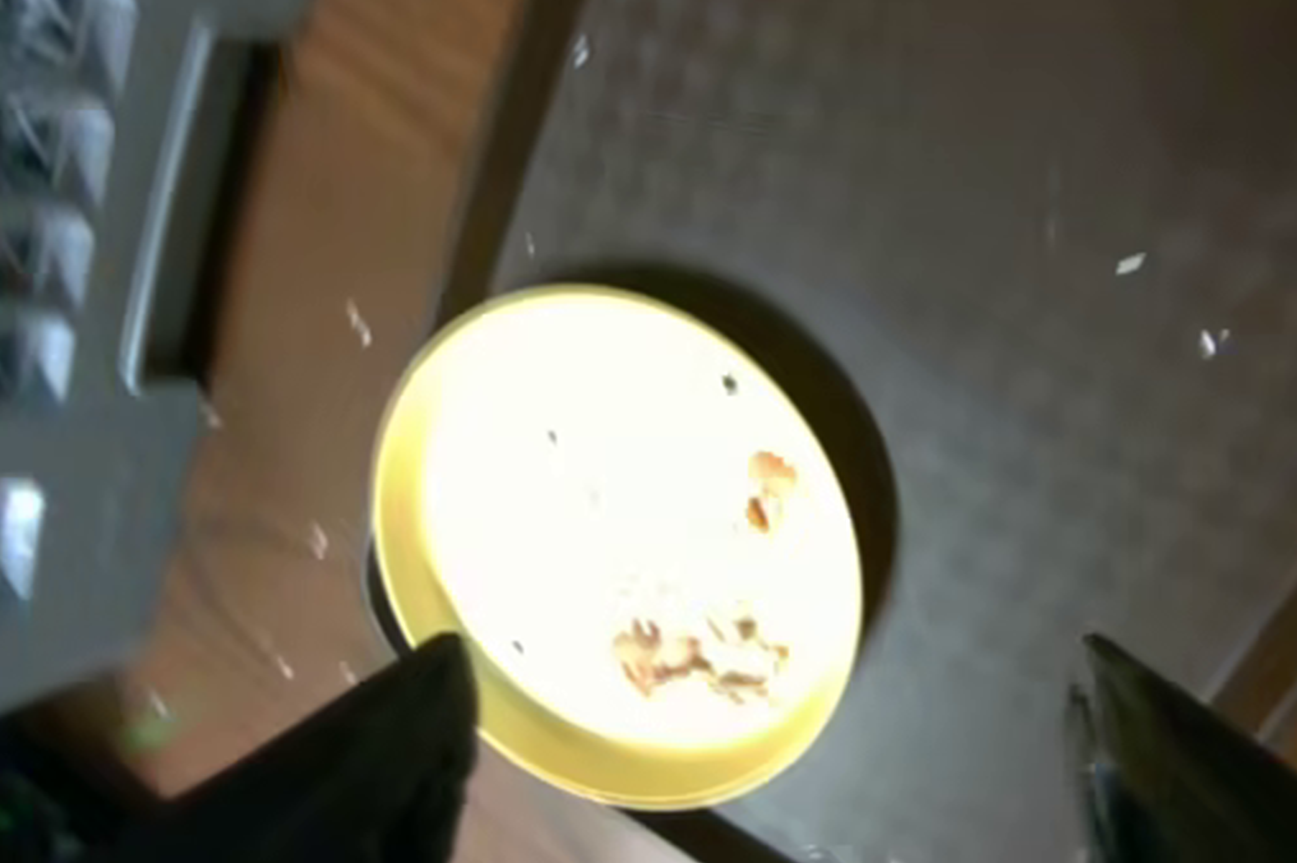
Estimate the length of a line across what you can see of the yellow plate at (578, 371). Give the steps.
Actual size ≈ 18.9 cm
Opposite edges: (451, 328), (787, 765)
Apparent size = √((787 − 451)² + (765 − 328)²) = 551 px
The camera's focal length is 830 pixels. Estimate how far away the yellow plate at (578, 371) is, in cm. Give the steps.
Distance from the camera = focal length × actual size ÷ apparent size = 830 × 18.9 ÷ 551 = 28.5 cm
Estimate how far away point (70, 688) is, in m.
0.430
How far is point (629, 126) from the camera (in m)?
0.272
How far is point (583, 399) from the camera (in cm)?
29.3
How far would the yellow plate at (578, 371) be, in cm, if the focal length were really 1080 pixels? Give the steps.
Distance from the camera = focal length × actual size ÷ apparent size = 1080 × 18.9 ÷ 551 = 37.0 cm
